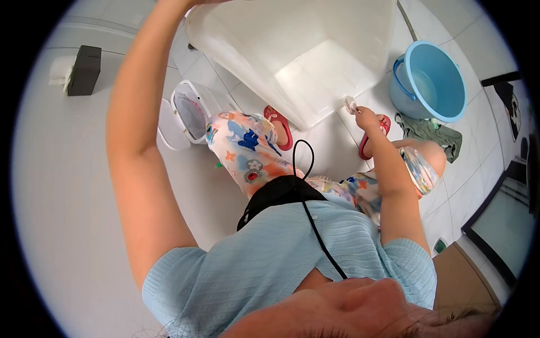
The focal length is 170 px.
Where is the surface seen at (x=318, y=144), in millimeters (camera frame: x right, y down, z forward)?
(202, -142, 817)

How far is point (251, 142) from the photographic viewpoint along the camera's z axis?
442 mm

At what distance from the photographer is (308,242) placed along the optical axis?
0.271 meters

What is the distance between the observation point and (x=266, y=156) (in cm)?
46.5

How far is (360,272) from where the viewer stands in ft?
0.640

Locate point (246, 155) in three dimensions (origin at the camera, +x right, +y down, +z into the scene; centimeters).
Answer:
(-7.8, -4.8, 43.8)

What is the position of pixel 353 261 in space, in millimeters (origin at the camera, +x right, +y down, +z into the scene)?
(115, 131, 218)

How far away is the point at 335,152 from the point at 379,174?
0.464 metres

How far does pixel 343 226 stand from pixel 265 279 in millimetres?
161

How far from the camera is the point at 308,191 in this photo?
1.365 feet

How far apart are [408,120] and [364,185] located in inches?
19.93

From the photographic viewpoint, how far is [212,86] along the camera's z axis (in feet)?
2.653

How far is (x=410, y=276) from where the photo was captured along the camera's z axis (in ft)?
0.483

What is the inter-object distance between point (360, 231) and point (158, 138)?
65.1cm

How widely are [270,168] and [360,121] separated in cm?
30.9

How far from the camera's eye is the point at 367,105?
0.711 m

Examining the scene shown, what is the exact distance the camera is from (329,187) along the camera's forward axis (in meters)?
0.444

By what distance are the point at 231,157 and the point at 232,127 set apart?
0.076m
